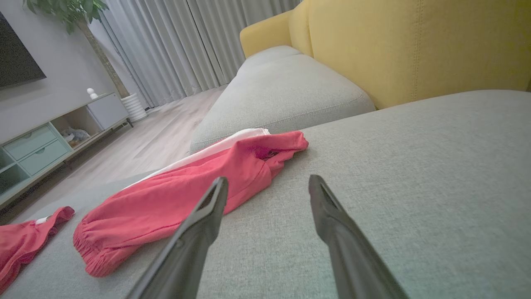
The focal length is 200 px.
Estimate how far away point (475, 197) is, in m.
0.163
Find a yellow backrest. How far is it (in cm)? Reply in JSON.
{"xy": [417, 49], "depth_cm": 41.6}
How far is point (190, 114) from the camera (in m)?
2.402
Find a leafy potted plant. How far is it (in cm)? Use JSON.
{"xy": [74, 13], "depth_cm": 231.0}
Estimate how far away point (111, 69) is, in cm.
275.2
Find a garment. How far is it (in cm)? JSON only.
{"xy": [139, 216], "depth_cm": 22.6}
